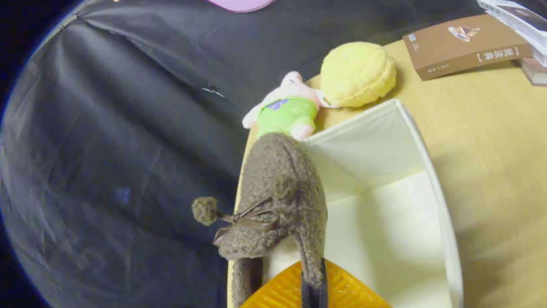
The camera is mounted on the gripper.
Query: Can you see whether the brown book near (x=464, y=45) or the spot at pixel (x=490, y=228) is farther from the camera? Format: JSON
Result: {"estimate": "brown book near (x=464, y=45)"}
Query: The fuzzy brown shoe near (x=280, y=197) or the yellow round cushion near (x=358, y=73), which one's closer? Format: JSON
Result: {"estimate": "fuzzy brown shoe"}
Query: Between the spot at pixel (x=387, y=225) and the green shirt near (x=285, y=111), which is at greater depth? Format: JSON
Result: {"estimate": "green shirt near (x=285, y=111)"}
